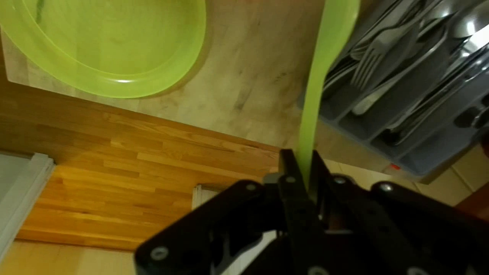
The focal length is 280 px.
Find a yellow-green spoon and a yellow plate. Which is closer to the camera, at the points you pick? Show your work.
Yellow-green spoon: at (318, 80), depth ≈ 13.8 cm
Yellow plate: at (114, 82), depth ≈ 31.7 cm
Comparison: 13.8 < 31.7
Closer: yellow-green spoon
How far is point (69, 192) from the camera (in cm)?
183.5
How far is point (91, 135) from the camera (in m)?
1.544
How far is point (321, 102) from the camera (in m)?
0.345
